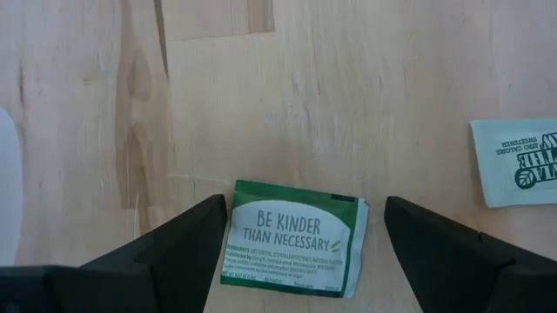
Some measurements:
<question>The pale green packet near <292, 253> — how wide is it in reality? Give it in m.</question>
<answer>0.051 m</answer>
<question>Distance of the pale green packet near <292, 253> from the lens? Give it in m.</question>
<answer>0.109 m</answer>
